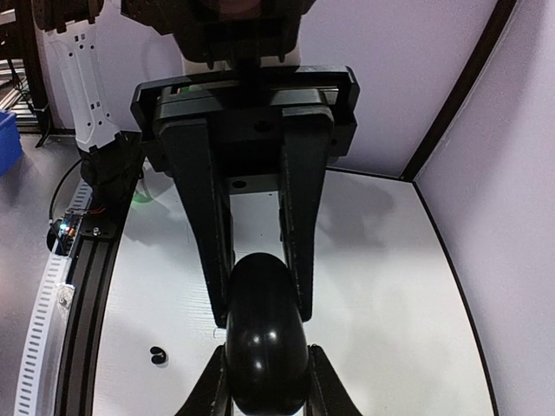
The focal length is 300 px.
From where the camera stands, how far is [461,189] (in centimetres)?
62.9

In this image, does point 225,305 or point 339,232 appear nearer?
point 225,305

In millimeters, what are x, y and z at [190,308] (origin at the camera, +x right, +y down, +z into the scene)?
(-124, 157, 434)

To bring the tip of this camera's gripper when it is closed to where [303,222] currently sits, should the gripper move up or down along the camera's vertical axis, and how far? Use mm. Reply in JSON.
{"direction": "up", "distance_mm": 47}

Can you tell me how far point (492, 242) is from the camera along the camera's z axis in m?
0.519

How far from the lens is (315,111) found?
0.106 metres

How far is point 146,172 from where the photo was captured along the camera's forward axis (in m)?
0.603

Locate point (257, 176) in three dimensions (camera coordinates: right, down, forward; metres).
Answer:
(-0.006, -0.017, 0.152)

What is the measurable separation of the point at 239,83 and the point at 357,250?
0.528 meters

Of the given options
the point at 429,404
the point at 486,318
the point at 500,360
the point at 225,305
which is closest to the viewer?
the point at 225,305

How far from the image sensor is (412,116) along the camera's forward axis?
68.6 cm

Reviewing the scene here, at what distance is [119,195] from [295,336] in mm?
513

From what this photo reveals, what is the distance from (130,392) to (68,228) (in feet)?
1.033

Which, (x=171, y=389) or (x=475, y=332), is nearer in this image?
(x=171, y=389)

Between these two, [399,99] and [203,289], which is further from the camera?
[399,99]

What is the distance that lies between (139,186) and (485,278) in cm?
77.6

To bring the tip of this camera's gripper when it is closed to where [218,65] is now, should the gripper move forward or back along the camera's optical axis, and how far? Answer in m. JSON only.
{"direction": "forward", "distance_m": 0.033}

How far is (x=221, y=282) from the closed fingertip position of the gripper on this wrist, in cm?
3.2

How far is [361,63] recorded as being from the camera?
22.59 inches

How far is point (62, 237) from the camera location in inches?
17.70

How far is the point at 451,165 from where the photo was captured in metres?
0.671

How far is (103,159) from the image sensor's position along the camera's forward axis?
413 millimetres

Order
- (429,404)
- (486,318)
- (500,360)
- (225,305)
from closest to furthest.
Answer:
1. (225,305)
2. (429,404)
3. (500,360)
4. (486,318)

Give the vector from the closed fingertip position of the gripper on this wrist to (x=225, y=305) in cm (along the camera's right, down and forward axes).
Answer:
(-1.7, -1.7, 0.9)

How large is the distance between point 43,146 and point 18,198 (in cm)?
17.5

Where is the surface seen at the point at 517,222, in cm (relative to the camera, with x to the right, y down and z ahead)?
(50.5, 2.8, 46.1)

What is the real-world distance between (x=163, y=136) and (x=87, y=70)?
1.158ft
